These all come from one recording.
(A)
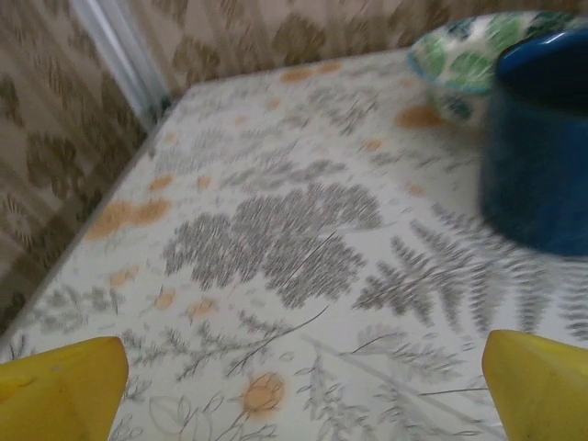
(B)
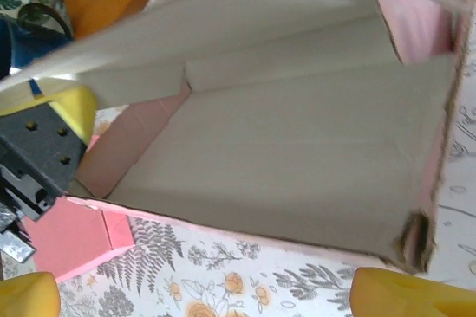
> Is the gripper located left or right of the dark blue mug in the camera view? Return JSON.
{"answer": "right"}
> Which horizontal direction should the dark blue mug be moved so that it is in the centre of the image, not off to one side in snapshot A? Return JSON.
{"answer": "left"}
